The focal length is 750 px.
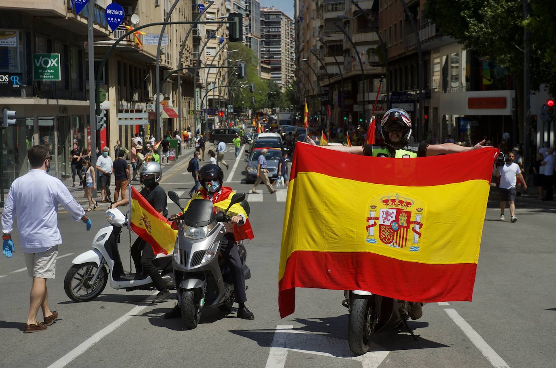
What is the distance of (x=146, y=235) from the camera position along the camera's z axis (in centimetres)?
880

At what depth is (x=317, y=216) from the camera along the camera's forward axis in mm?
6680

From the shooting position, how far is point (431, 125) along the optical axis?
5284 centimetres

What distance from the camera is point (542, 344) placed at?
6.84m

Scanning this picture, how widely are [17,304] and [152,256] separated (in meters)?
1.78

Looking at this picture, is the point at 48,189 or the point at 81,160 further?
the point at 81,160

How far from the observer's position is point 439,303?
9.01 metres

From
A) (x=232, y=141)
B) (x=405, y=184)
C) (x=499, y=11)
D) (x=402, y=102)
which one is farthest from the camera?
(x=232, y=141)

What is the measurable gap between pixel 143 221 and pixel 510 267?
6.11m

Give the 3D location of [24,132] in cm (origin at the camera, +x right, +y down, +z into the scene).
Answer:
(-944, -191, 2803)

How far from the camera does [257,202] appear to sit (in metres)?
23.6

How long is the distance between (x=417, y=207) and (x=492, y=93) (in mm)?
34355

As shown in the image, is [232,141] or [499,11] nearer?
[499,11]

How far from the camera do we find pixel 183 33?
79.1 metres

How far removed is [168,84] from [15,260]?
2142 inches

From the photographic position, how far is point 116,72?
44.4 meters

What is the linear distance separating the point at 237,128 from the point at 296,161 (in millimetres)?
70475

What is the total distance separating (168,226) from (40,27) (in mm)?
23176

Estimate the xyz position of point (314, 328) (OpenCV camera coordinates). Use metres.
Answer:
(0.36, 1.43, 7.49)

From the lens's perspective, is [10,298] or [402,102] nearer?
[10,298]

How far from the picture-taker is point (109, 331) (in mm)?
7414

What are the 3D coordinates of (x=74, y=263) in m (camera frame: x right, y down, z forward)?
(-2.40, 0.94, 8.91)

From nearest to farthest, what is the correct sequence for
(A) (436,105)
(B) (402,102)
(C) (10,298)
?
(C) (10,298) < (B) (402,102) < (A) (436,105)
